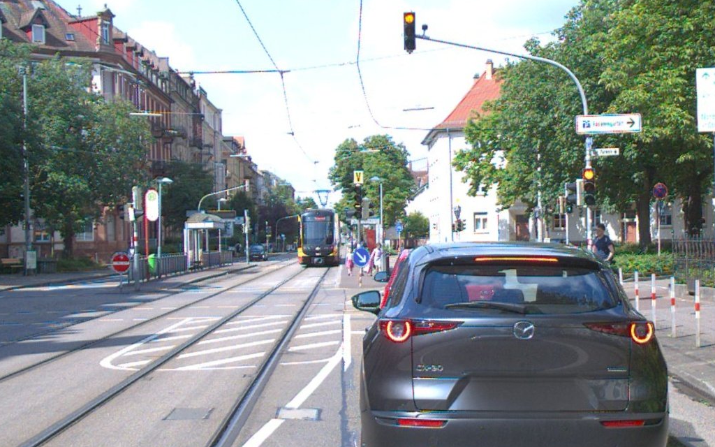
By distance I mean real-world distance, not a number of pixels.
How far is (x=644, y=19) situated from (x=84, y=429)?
27.2 metres

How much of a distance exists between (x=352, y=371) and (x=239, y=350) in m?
3.09

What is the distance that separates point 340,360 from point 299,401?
399 centimetres

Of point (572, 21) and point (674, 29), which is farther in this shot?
point (572, 21)

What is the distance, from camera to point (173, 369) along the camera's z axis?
1404 cm

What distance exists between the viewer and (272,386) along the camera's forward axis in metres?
12.2

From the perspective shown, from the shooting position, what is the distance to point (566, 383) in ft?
19.7

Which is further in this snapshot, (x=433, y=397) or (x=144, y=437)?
(x=144, y=437)

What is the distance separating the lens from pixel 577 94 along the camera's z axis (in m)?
43.3

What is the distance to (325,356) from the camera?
1548 cm

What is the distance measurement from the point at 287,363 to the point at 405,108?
4721 centimetres

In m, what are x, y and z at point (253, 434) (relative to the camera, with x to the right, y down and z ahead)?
(-0.83, 1.61, 9.15)

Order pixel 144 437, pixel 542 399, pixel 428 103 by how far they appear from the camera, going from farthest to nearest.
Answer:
pixel 428 103, pixel 144 437, pixel 542 399

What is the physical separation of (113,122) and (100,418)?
2519 inches

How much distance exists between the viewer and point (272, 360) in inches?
601

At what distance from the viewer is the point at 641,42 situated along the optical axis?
35.0 m

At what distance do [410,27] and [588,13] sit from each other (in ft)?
63.8

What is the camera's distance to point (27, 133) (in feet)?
188

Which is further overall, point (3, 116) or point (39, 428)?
point (3, 116)

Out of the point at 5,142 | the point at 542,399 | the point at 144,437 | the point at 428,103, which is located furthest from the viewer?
the point at 428,103

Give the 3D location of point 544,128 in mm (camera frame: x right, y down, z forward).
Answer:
(7628, -3681, 45696)

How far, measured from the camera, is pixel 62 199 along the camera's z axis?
218 feet

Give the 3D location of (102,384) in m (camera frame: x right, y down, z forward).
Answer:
(-2.81, 1.70, 12.79)
